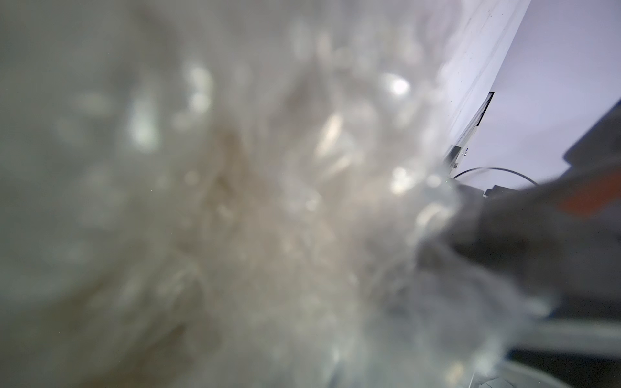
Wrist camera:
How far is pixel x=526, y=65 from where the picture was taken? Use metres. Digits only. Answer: 0.447
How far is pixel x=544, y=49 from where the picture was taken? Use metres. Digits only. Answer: 0.421
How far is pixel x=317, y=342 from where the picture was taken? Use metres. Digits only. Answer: 0.079
